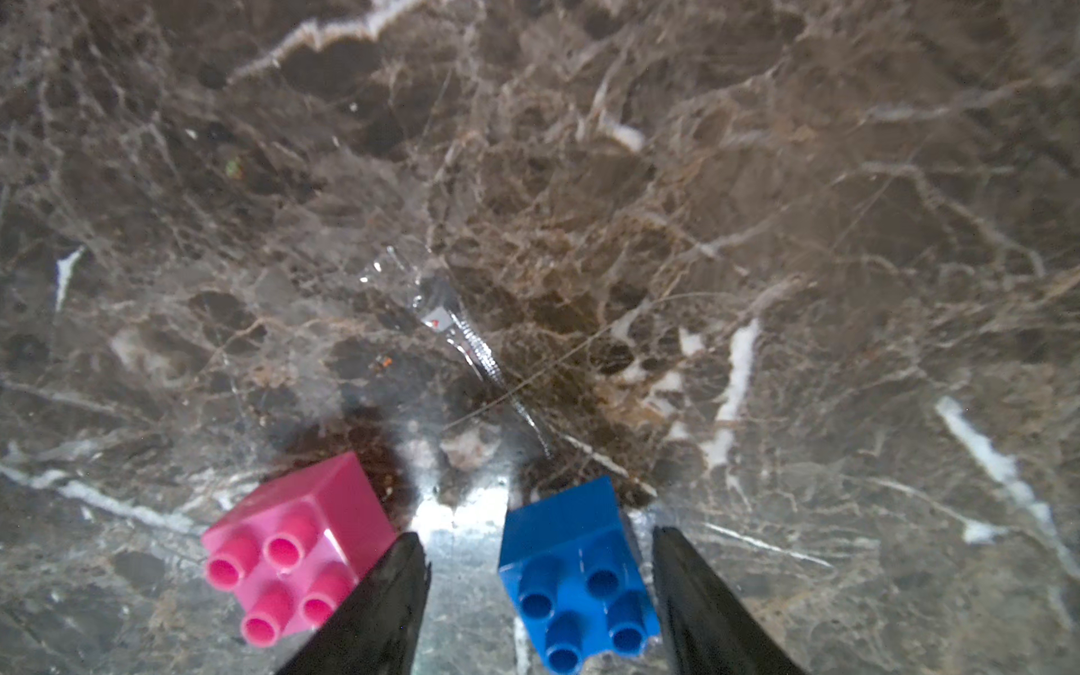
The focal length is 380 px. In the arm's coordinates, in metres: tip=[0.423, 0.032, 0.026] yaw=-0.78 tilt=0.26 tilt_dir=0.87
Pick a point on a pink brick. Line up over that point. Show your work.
Pink brick: pixel (294, 547)
Where the gripper would land: (540, 551)
Gap right in the image ≈ -0.058 m
Gap up in the image ≈ 0.006 m
Image right, in the arm's axes = (cos(yaw), sin(yaw)) = (cos(-0.78), sin(-0.78)) = (0.711, -0.703)
Image up, in the arm's axes = (-sin(yaw), cos(yaw)) = (0.703, 0.711)
Move = gap right × image right + gap up × image up = -0.058 × (0.711, -0.703) + 0.006 × (0.703, 0.711) = (-0.037, 0.045) m
Target = tip + move = (0.423, 0.032) + (-0.037, 0.045) = (0.386, 0.077) m
Length of the move = √((-0.037)² + 0.045²) = 0.058 m
Lined up already (within 0.02 m)? 0.058 ≥ 0.02, so no
